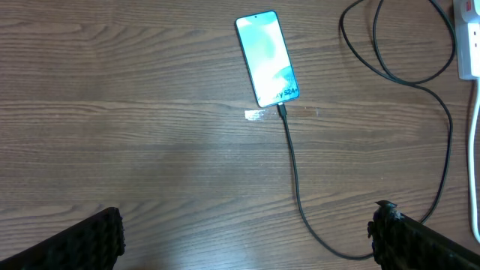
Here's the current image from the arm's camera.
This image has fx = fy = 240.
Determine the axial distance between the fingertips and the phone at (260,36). 37.5 cm
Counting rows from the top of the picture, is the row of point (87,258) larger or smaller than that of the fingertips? larger
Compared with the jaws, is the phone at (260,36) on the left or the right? right
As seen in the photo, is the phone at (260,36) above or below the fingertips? above
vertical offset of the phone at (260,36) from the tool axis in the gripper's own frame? up by 4.1 cm
